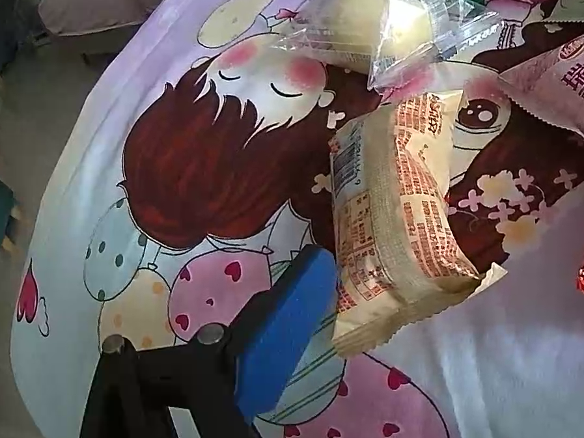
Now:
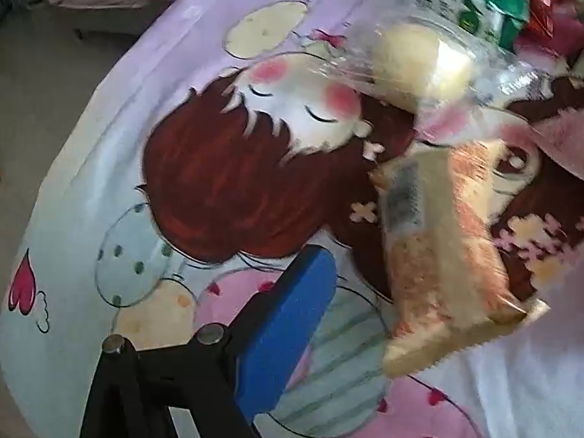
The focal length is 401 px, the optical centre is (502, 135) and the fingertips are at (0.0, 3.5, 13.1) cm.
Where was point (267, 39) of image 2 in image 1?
[237, 25]
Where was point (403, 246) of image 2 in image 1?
[346, 210]
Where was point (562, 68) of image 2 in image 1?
[536, 15]
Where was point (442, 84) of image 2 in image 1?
[395, 39]
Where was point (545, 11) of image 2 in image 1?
out of view
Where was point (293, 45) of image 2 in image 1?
[260, 27]
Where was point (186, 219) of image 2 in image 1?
[160, 209]
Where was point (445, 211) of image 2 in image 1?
[385, 167]
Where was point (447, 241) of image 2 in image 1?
[385, 199]
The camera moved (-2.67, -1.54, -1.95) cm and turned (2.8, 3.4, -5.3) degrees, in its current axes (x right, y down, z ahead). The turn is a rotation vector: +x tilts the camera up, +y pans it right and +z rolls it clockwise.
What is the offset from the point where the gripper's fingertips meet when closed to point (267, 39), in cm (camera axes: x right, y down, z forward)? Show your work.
Same point in image 1: (237, 25)
Lens distortion: too large to triangulate
Estimated depth: about 23.6 cm
Right of the camera: about -16.2 cm
Down from the camera: about -6.6 cm
From the fingertips = (right, down, depth) - fingertips = (-16.2, -6.6, 23.6) - (0.0, 3.5, 13.1) = (-16.2, -10.1, 10.5) cm
Between the fingers? no
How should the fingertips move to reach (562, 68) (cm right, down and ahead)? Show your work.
Same point in image 1: (536, 15)
Lens distortion: small
Without the rotation = (536, 15) rotated by (-2.8, -3.4, 5.3) degrees = (522, 39)
Shift in x = 522 - 562 = -40 px
Pixels from centre = 522 - 502 = 20 px
Depth = (focal length * move right - pixels from centre * move ahead) / shift = (401 * (-2.67) - 20 * (-1.95)) / (-40) = (-1070.67 - (-39)) / (-40) = -1031.67 / (-40) = 25.8 cm
Right of the camera = (x - centre x) * depth / focal length = (562 - 502) * 25.8 / 401 = 3.9 cm
Down from the camera = (y - centre y) * depth / focal length = (68 - 135) * 25.8 / 401 = -4.3 cm
From the fingertips = (right, down, depth) - fingertips = (3.9, -4.3, 25.8) - (0.0, 3.5, 13.1) = (3.9, -7.8, 12.7) cm
Between the fingers? no
